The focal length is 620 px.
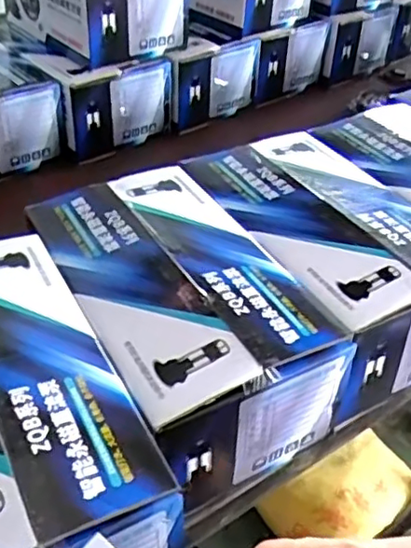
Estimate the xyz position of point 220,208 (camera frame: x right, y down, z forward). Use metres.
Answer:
(0.020, -0.086, 0.809)

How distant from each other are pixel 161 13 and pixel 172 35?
1.88 inches

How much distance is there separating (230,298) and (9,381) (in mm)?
237

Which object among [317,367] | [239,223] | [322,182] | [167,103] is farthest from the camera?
[167,103]

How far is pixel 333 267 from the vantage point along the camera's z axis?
723mm

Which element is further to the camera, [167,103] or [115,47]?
[167,103]

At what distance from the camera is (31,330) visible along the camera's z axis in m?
0.632

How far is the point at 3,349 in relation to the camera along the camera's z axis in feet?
1.992

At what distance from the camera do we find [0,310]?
64.8 cm

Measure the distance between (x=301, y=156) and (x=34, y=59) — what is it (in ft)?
2.013

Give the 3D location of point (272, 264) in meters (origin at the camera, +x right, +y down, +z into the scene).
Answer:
(0.079, -0.012, 0.728)

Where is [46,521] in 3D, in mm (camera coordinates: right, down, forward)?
(-119, 184, 479)

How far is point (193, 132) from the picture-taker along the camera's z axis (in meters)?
1.318

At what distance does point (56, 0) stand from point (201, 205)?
588mm

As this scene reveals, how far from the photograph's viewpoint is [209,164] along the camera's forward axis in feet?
2.926

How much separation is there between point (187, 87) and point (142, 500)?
938mm

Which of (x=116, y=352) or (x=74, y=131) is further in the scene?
(x=74, y=131)

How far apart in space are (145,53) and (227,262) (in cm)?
62.2

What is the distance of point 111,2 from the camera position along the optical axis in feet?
3.565

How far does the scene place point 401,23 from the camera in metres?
1.533

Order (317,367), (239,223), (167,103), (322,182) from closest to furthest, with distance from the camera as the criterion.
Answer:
1. (317,367)
2. (239,223)
3. (322,182)
4. (167,103)

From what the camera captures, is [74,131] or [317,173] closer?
[317,173]

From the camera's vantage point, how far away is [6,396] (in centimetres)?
56.2
